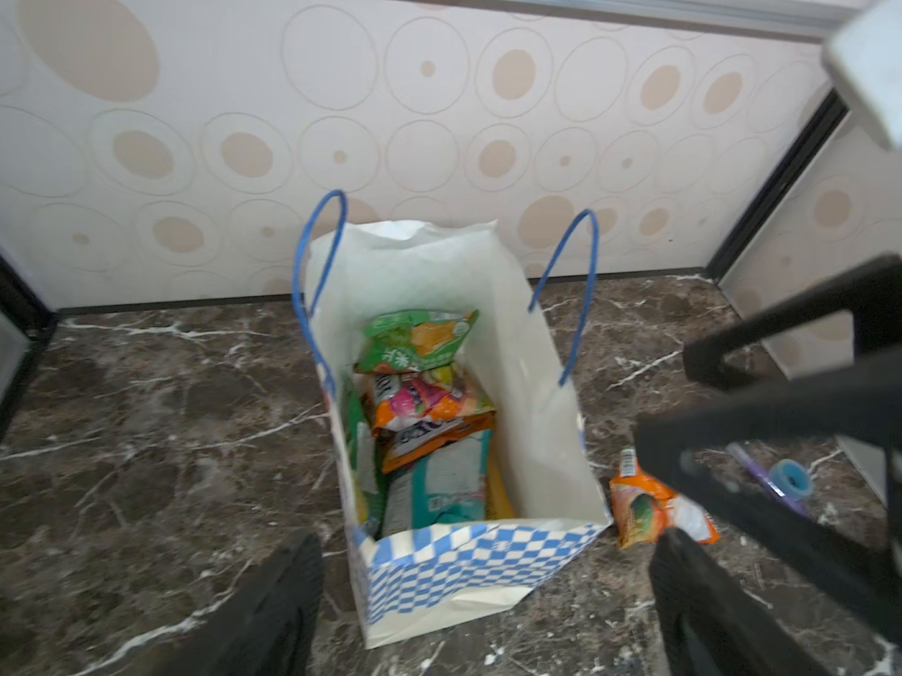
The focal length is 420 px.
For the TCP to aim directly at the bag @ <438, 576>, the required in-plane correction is 1 in left and 7 in down.
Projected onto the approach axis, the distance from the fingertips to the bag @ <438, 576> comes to 4 in.
